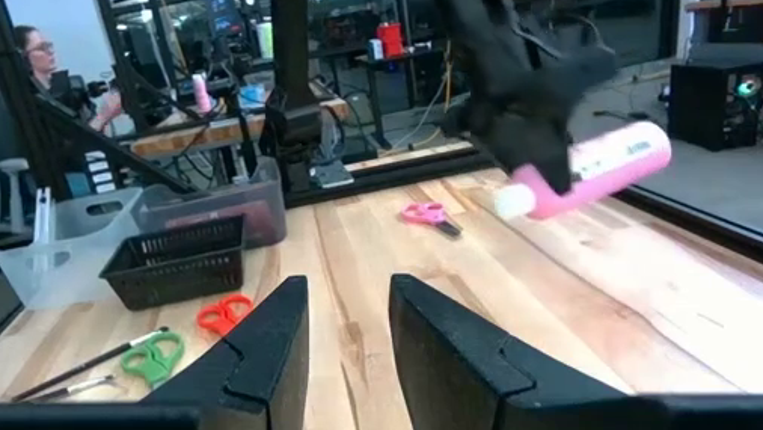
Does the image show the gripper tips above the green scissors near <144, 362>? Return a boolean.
True.
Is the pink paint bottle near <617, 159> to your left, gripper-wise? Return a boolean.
False
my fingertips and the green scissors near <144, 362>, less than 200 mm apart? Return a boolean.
False
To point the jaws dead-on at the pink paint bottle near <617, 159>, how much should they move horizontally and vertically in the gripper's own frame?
Right: 249 mm, down: 42 mm.
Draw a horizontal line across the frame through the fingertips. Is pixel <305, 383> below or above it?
Below.
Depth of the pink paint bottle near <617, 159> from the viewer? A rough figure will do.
412 mm.
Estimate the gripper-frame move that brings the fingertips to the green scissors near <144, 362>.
Left: 159 mm, down: 214 mm, forward: 261 mm.
